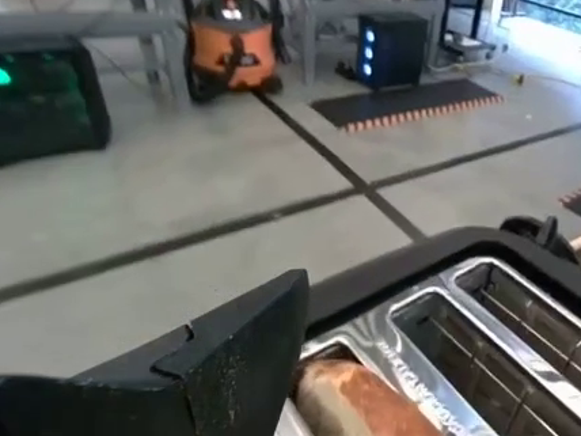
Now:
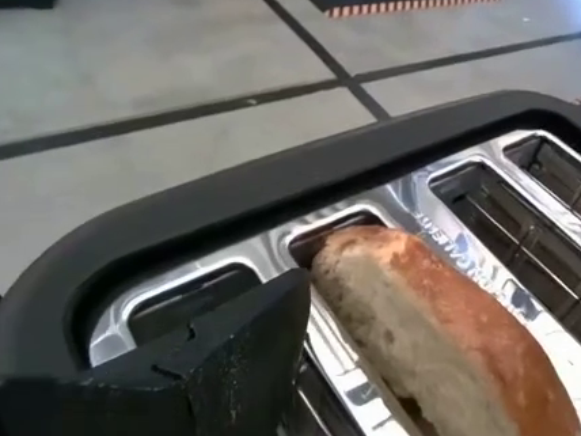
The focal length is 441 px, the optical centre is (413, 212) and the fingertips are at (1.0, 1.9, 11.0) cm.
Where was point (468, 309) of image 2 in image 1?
[394, 420]
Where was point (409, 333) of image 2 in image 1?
out of view
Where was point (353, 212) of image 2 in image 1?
[329, 344]
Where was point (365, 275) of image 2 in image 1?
[330, 396]
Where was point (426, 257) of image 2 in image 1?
[366, 383]
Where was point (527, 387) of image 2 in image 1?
out of view
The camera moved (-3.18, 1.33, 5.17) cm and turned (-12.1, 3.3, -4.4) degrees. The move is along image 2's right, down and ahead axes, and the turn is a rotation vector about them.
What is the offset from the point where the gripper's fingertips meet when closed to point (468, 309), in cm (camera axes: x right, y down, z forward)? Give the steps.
Match in image 1: (394, 420)
Lens distortion: small
Corrected for the turn = (394, 420) rotated by (12.1, -3.3, 4.4) degrees = (359, 313)
Disparity in x = 359 - 468 = -109 px
Pixels from centre = 359 - 413 = -54 px
Depth = (focal length * move right - pixels from centre * move ahead) / disparity = (441 * (-3.18) - (-54) * 5.17) / (-109) = (-1402.38 - (-279.18)) / (-109) = -1123.2 / (-109) = 10.3 cm
Right of the camera = (x - centre x) * depth / focal length = (468 - 413) * 10.3 / 441 = 1.3 cm
Down from the camera = (y - centre y) * depth / focal length = (309 - 212) * 10.3 / 441 = 2.3 cm
Offset = (right, down, depth) - fingertips = (1.3, 2.3, 10.3) - (1.0, 1.9, 11.0) = (0.3, 0.4, -0.7) cm
Between the fingers? yes
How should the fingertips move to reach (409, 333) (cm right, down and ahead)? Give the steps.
Match in image 1: out of view, so can't triangulate
Depth ≈ 10.9 cm
Right of the camera = (x - centre x) * depth / focal length = (409 - 413) * 10.9 / 441 = -0.1 cm
Down from the camera = (y - centre y) * depth / focal length = (333 - 212) * 10.9 / 441 = 3.0 cm
Offset = (right, down, depth) - fingertips = (-0.1, 3.0, 10.9) - (1.0, 1.9, 11.0) = (-1.1, 1.1, -0.1) cm
Between the fingers? yes
